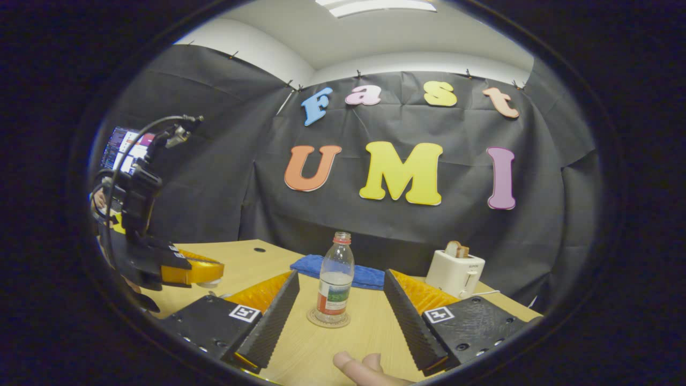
1. From where this photo was taken, how far away is the surface at (464, 261) (millimetres)? Answer in a sentence.
The distance from the camera to the surface at (464, 261) comes out to 375mm.
2. Estimate the camera's range to the surface at (258, 119). In millimetres, please. Answer in a sentence.
The distance from the camera to the surface at (258, 119) comes out to 1163mm.
3. Out of the surface at (241, 125) and the surface at (435, 133), which one is the farther away? Answer in a sentence.
Measured from the camera, the farther of the surface at (241, 125) and the surface at (435, 133) is the surface at (241, 125).
4. distance the surface at (258, 119) and the surface at (435, 133)
In millimetres, please. Answer in a sentence.
The direct distance between the surface at (258, 119) and the surface at (435, 133) works out to 1315mm.
5. Give me the depth of the surface at (450, 104). In millimetres, please. Answer in a sentence.
The z-distance from the camera to the surface at (450, 104) is 713mm.
6. Camera distance of the surface at (458, 168) (millimetres)? Answer in a sentence.
The camera is separated from the surface at (458, 168) by 625mm.
